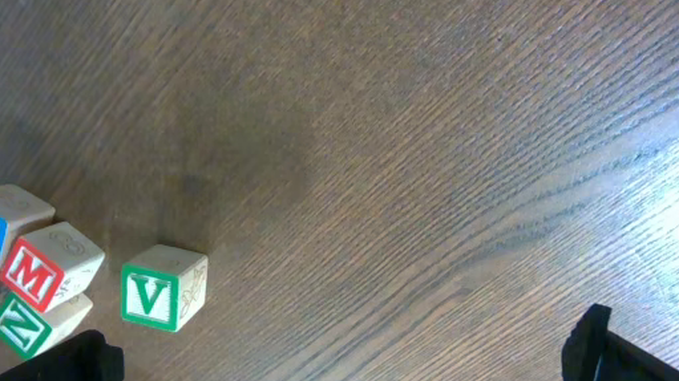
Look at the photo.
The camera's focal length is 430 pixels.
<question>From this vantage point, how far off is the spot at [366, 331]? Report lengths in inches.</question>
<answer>8.5 in</answer>
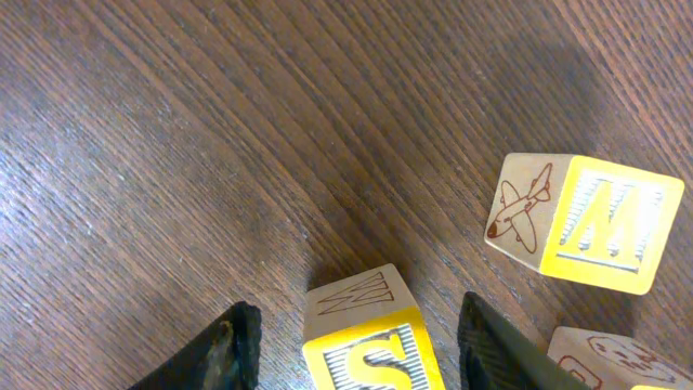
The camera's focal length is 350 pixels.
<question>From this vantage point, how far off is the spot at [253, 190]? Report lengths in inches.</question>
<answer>4.3 in</answer>
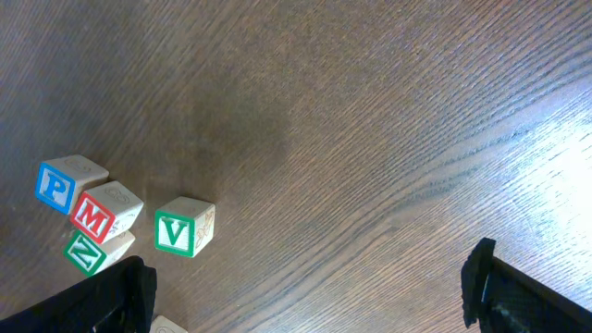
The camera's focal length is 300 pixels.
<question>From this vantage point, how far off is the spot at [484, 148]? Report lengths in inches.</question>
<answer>7.1 in</answer>
